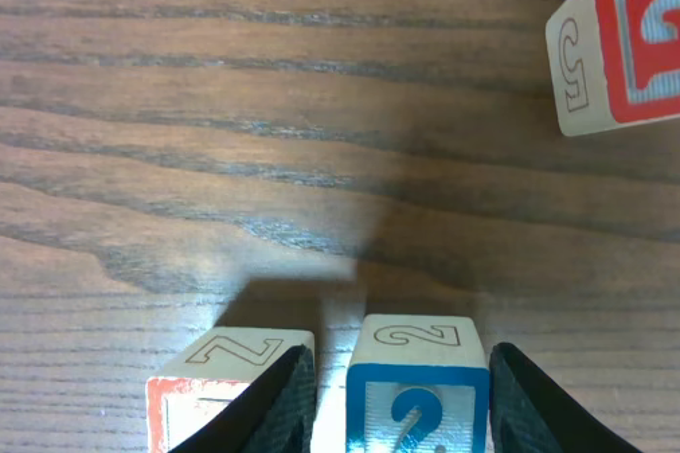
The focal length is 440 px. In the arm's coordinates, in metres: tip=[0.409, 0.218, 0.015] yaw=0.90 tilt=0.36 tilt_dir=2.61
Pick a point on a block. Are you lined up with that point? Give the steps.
Block: at (659, 42)
Going straight down, the gripper lands at: (395, 379)
Gap right in the picture: about 0.048 m
Gap up in the picture: about 0.068 m
Picture right, in the arm's axes = (cos(yaw), sin(yaw)) = (cos(0.90), sin(0.90)) = (0.622, 0.783)
Picture up, in the arm's axes = (-sin(yaw), cos(yaw)) = (-0.783, 0.622)
Move = gap right * picture right + gap up * picture up = 0.048 * (0.622, 0.783) + 0.068 * (-0.783, 0.622) = (-0.023, 0.080) m
Goal = tip + move = (0.409, 0.218) + (-0.023, 0.080) = (0.386, 0.298) m
Distance to move = sqrt((-0.023)^2 + 0.080^2) = 0.083 m
Lined up (within 0.02 m)? 0.083 >= 0.02, so no
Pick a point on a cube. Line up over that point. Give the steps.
Cube: at (217, 367)
Going straight down, the gripper lands at: (395, 379)
Gap right in the picture: about -0.040 m
Gap up in the picture: about 0.002 m
Picture right, in the arm's axes = (cos(yaw), sin(yaw)) = (cos(0.90), sin(0.90)) = (0.622, 0.783)
Picture up, in the arm's axes = (-sin(yaw), cos(yaw)) = (-0.783, 0.622)
Move = gap right * picture right + gap up * picture up = -0.040 * (0.622, 0.783) + 0.002 * (-0.783, 0.622) = (-0.026, -0.030) m
Goal = tip + move = (0.409, 0.218) + (-0.026, -0.030) = (0.383, 0.188) m
Distance to move = sqrt((-0.026)^2 + (-0.030)^2) = 0.040 m
Already lined up (within 0.02 m)? 0.040 >= 0.02, so no
